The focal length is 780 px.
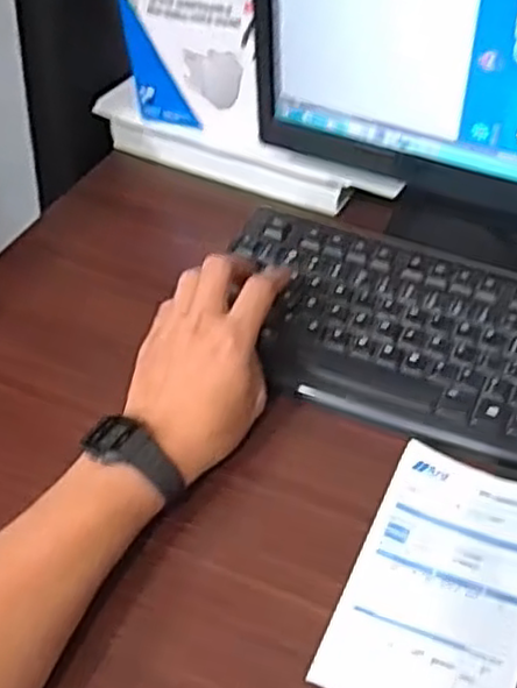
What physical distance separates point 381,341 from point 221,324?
0.121m

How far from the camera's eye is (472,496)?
0.475 meters

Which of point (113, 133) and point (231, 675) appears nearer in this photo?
point (231, 675)

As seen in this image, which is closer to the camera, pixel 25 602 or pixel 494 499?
pixel 25 602

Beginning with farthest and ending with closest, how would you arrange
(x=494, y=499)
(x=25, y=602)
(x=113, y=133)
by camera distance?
(x=113, y=133)
(x=494, y=499)
(x=25, y=602)

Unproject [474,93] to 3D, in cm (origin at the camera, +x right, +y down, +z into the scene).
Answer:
(14.2, -16.2, 51.2)

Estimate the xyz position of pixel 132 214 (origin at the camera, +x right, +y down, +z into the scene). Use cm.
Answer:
(-10.5, -10.8, 70.0)

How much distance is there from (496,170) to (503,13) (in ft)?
0.332

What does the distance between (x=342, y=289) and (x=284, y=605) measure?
9.36 inches

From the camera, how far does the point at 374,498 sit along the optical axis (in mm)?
476

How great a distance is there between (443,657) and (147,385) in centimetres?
23.7

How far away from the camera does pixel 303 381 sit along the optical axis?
540 mm

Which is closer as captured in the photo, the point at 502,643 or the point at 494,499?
the point at 502,643

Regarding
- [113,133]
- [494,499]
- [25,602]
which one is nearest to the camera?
[25,602]

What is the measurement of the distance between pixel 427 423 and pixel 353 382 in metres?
0.060

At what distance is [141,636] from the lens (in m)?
0.432

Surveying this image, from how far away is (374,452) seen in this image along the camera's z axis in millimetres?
495

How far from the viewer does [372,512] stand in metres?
0.470

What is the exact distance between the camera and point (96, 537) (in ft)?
1.410

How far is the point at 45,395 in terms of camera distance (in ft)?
1.876

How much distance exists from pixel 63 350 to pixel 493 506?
12.94 inches

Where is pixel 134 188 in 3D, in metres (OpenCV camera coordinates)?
(-0.106, -0.135, 0.724)

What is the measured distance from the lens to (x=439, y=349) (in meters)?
0.532
